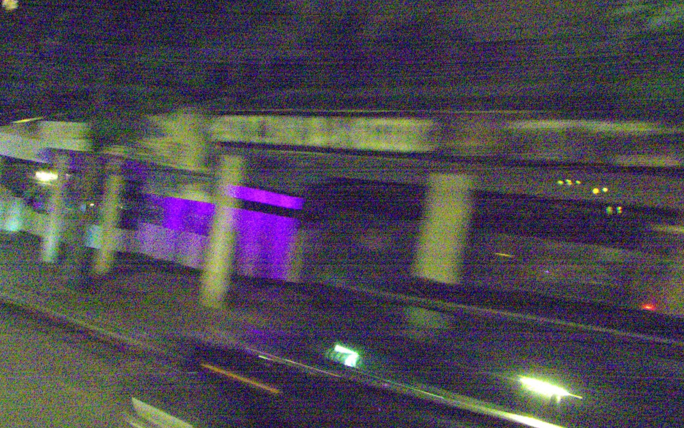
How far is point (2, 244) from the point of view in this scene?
13.1m

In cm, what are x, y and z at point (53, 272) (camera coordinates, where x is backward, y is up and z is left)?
(-928, -119, 618)

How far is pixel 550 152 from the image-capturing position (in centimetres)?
520

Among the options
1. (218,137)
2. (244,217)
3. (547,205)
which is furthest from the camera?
(244,217)

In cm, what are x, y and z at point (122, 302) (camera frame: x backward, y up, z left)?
(-737, -144, 373)

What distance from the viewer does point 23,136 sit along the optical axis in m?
12.9

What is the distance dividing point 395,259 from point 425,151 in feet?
9.41

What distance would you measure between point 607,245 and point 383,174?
381 cm

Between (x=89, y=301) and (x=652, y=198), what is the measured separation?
28.5 feet

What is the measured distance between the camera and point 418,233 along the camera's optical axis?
8124 millimetres

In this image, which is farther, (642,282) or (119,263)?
(119,263)

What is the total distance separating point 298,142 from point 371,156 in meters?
1.27

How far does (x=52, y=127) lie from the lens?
34.5ft

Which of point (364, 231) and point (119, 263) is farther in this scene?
point (119, 263)

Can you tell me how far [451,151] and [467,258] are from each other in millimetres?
2575

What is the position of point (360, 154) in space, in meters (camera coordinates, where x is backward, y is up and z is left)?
(-6.46, 0.82, -0.26)

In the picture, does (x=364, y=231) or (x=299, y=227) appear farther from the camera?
(x=299, y=227)

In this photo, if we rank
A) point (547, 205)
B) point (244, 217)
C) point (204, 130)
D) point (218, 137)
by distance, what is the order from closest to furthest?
point (547, 205) < point (218, 137) < point (204, 130) < point (244, 217)

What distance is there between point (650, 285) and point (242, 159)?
23.2 feet

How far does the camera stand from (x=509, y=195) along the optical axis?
747 centimetres

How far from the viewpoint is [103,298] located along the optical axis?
751cm

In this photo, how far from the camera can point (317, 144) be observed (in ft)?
22.2

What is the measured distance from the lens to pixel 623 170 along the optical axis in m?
4.85
